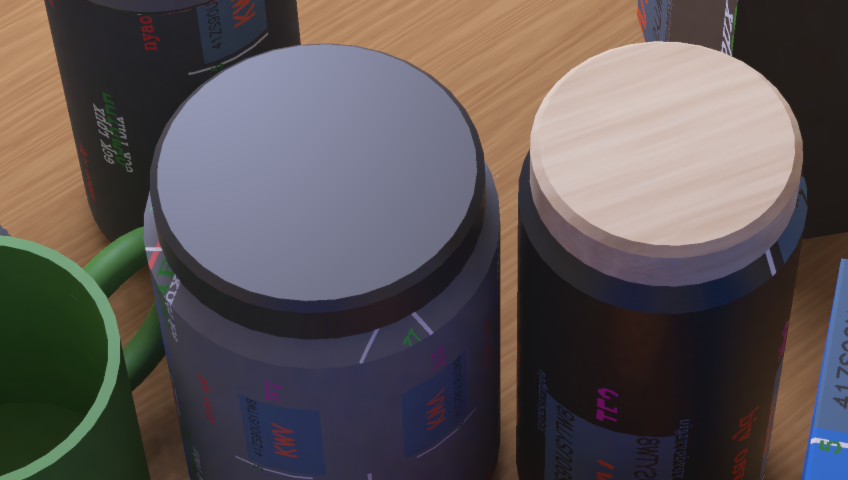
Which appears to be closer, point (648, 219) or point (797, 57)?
point (648, 219)

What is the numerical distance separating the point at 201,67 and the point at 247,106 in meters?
0.05

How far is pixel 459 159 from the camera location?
0.62 m

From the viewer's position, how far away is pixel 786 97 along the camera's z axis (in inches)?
27.55

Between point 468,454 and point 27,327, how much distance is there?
0.399 ft

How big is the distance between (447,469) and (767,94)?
0.441ft

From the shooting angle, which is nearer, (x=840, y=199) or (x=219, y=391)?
(x=219, y=391)

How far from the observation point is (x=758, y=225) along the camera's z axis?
584 millimetres

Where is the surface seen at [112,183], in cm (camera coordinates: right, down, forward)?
(-8.6, -1.6, 72.7)

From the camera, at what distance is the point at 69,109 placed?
0.72 m

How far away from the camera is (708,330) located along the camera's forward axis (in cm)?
60.1

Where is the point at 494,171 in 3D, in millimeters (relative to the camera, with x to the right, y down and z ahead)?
(21, -20, 774)

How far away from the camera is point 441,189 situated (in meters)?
0.61

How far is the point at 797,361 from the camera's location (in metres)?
0.73

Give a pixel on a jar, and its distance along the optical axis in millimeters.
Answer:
[655, 268], 584 millimeters

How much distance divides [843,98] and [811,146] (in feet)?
0.07

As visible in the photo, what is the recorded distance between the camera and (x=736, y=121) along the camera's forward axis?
0.60 m

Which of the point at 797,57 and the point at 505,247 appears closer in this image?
the point at 797,57
